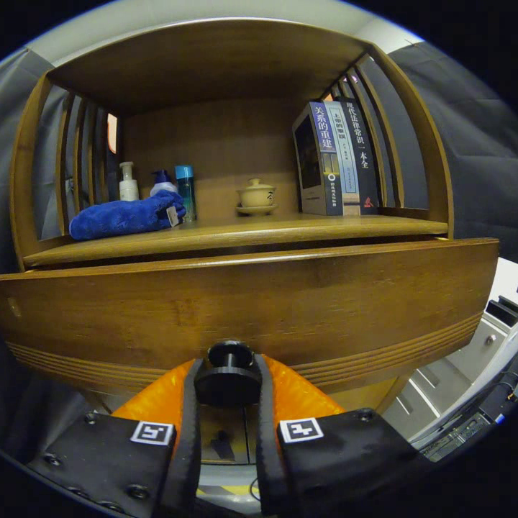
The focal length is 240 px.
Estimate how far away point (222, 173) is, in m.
0.540
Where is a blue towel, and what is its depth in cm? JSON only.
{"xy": [116, 218], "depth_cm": 32.0}
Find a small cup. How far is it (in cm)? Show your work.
Location: (256, 196)
Endpoints: (237, 192), (273, 192)
Apparent size = 273 - 237 = 36 px
Physical size ≈ 7.5 cm
Distance = focal length · physical size / apparent size = 240 · 7.5 / 36 = 50.0 cm
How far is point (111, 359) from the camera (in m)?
0.167
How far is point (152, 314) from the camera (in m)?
0.152
